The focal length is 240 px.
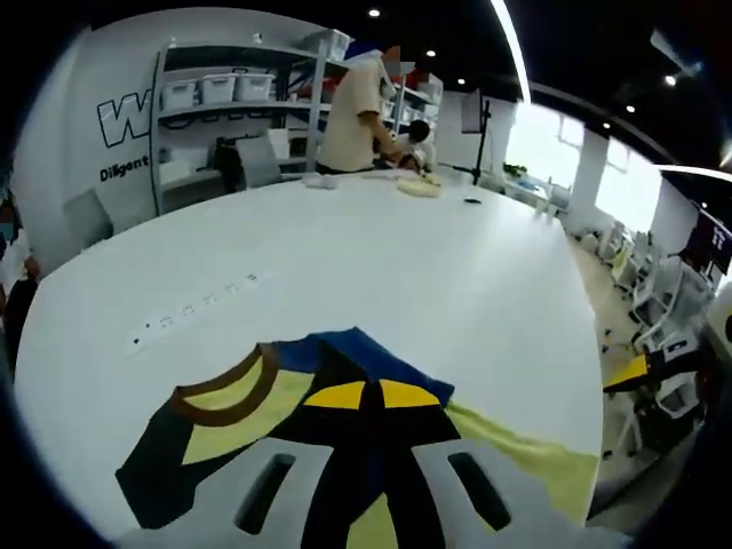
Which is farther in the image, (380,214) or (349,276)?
(380,214)

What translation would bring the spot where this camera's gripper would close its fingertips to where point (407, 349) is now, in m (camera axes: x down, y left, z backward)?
(0.042, -0.047, -0.164)

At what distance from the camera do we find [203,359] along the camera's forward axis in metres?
0.22

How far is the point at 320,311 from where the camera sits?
1.078 ft

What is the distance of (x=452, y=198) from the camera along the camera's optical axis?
1043mm

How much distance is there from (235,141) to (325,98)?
1118 mm

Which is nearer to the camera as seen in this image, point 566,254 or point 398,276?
point 398,276

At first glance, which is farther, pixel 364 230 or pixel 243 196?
pixel 243 196

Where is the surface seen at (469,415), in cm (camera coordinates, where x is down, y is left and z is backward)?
(14.8, -10.2, -20.9)

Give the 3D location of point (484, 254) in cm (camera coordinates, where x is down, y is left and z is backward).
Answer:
(-5.1, -28.0, -55.9)

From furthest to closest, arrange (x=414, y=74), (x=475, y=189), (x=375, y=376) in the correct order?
(x=414, y=74) → (x=475, y=189) → (x=375, y=376)

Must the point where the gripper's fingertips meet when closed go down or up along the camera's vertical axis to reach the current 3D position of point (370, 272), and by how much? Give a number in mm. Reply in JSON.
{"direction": "up", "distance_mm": 54}

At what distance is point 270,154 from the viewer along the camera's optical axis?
5.196 ft

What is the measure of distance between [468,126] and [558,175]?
4025 mm

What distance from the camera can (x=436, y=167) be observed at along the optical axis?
1.84 metres

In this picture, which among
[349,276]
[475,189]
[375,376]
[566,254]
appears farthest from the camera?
[475,189]

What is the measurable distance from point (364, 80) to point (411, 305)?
4.029 feet

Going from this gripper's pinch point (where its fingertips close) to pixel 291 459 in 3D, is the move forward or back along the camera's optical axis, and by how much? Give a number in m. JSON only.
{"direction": "back", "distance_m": 0.073}

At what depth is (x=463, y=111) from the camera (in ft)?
5.47

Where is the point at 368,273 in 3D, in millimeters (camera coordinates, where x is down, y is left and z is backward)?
(-2, 5, -422)

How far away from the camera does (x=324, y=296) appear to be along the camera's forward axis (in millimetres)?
357

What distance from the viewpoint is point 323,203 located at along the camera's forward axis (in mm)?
742

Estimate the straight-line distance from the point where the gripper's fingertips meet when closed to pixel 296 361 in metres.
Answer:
0.15

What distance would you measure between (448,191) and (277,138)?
166.9cm

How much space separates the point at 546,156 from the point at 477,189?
4.37m

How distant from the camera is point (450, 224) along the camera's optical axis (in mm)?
706

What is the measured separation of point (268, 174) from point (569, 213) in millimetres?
5630
